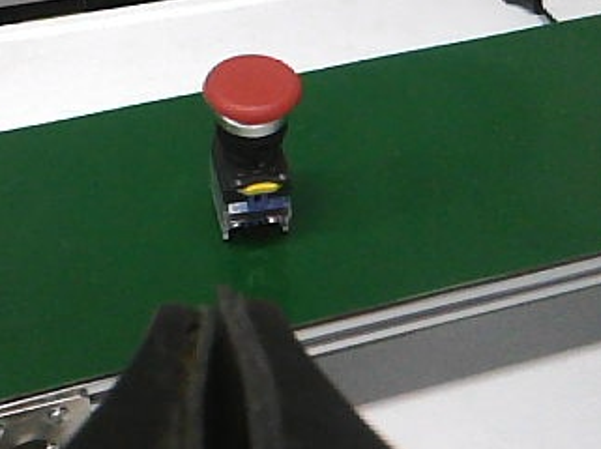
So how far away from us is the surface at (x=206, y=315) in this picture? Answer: Close to 11.6 cm.
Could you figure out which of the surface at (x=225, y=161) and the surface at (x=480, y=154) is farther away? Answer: The surface at (x=480, y=154), I'd say.
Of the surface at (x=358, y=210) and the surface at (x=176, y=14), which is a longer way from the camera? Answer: The surface at (x=176, y=14).
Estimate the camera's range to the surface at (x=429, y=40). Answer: The surface at (x=429, y=40) sits about 60.9 cm away.
